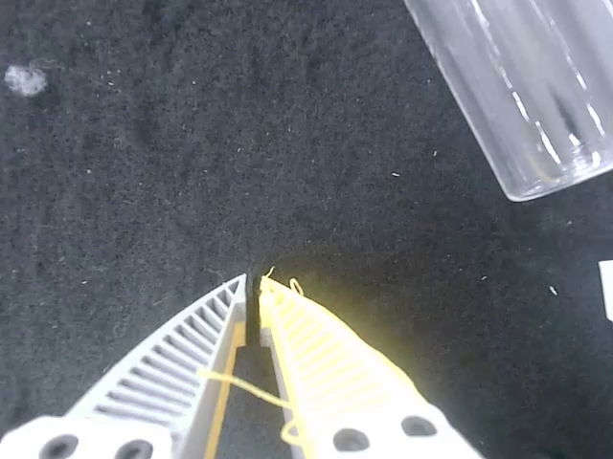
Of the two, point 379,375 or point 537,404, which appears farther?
point 537,404

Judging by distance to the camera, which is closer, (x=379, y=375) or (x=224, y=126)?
(x=379, y=375)

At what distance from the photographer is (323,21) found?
0.141 metres

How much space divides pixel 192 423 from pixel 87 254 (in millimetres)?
81

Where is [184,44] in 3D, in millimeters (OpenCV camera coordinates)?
(-36, -59, 143)

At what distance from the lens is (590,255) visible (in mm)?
131

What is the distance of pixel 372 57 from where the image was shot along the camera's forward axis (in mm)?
139

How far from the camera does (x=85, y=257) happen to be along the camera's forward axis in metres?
0.140

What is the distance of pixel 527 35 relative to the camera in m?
0.136

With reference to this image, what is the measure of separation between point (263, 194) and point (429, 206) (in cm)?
5.2

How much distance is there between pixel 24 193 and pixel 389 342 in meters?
0.126

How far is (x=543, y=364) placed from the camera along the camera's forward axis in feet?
0.425

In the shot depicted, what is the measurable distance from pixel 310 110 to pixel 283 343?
2.93 inches

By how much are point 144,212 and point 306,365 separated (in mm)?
76

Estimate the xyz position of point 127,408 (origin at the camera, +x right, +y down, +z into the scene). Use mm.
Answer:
(-32, 35, 83)

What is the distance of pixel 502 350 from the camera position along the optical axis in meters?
0.131

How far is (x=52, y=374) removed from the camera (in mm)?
138

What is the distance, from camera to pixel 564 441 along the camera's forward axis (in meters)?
0.127

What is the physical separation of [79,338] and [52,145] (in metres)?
0.063

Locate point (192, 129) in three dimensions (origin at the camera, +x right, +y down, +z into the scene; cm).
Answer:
(-3.3, -3.0, 14.1)

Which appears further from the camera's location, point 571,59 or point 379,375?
point 571,59
